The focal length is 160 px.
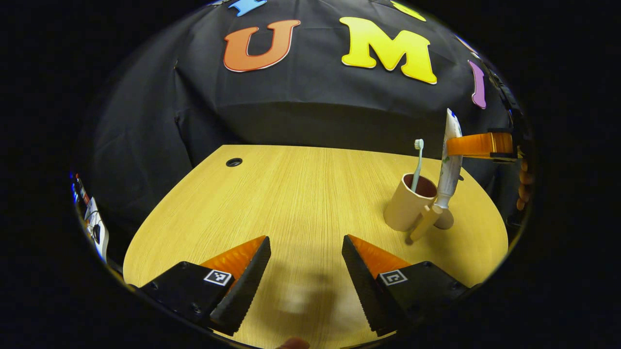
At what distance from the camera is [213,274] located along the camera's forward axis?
6.2cm

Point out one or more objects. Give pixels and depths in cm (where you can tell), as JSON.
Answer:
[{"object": "wooden desktop", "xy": [301, 204], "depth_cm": 31.2}, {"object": "white toothpaste tube", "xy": [449, 162]}, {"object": "stick-like handle", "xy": [423, 225], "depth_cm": 18.4}, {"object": "toothbrush", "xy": [416, 167]}, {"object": "beige cup", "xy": [406, 206], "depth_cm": 21.6}]

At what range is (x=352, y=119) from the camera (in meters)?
0.464

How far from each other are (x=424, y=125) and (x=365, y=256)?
0.568 metres

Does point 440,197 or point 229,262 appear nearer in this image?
point 229,262

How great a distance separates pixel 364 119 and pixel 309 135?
0.201 meters

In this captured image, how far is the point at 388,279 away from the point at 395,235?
0.721 ft

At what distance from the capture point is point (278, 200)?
1.049 feet

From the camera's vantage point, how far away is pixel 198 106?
0.443m

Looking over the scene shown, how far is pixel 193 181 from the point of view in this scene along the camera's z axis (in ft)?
1.168

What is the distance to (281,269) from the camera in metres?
0.194

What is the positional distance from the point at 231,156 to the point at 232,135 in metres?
0.134

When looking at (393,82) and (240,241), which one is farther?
(393,82)

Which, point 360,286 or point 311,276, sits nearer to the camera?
point 360,286

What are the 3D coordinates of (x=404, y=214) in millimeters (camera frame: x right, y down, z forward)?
(163, 72, 225)

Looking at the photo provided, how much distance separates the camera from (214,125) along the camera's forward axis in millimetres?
512

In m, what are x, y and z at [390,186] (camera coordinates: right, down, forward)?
(0.212, 0.027, 0.370)

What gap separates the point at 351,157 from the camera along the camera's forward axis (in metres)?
0.500
